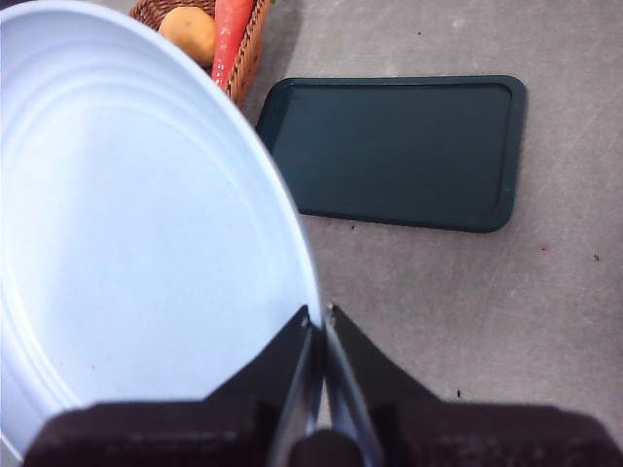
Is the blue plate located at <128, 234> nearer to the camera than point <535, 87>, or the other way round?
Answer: the blue plate located at <128, 234>
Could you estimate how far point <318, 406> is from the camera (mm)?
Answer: That's 125 millimeters.
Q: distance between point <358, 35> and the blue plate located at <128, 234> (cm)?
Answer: Around 42.1 centimeters.
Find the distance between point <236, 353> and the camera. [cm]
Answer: Close to 16.1 centimeters.
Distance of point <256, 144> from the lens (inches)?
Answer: Point <256, 144> sits about 4.8 inches away.
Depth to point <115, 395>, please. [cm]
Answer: The camera is 18.7 centimeters from point <115, 395>.
